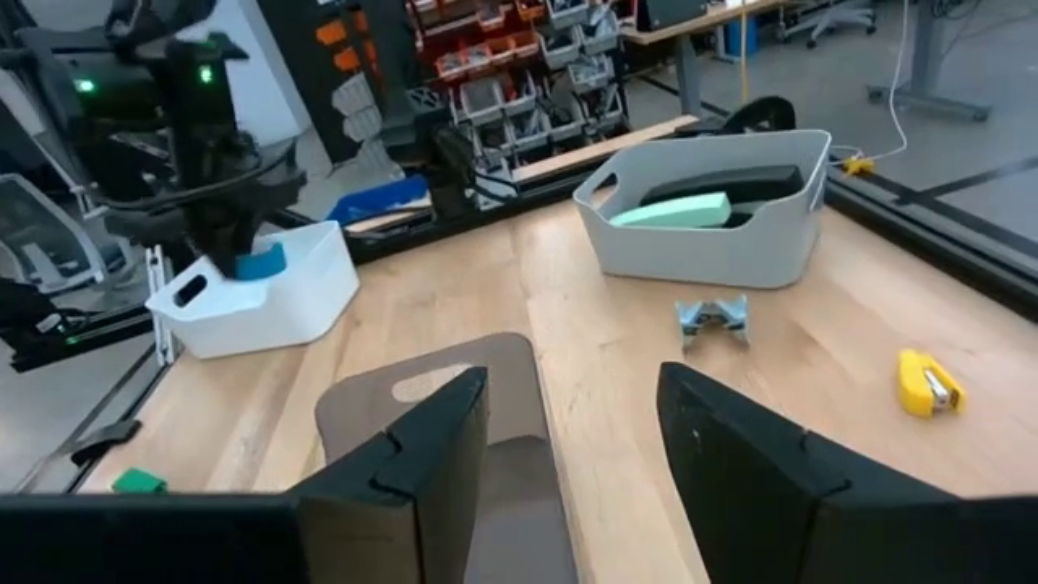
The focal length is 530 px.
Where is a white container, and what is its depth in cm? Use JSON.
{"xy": [244, 317], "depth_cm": 54.4}
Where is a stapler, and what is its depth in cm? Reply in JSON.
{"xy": [931, 391], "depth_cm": 28.4}
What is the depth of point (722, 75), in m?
3.77
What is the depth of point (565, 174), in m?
0.72
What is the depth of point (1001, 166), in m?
1.99
